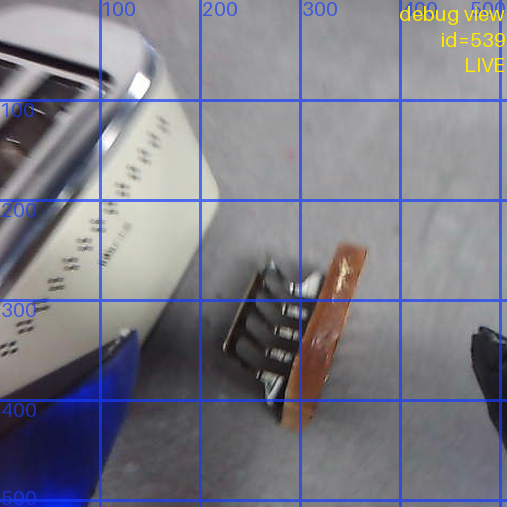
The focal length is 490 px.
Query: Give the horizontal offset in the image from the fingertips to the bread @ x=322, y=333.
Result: That's 0.7 centimeters to the right.
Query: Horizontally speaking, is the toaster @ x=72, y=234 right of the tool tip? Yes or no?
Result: no
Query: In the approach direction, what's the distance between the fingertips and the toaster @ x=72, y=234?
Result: The toaster @ x=72, y=234 is 15.9 centimeters ahead.
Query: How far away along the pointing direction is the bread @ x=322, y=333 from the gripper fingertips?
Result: 12.9 centimeters forward.
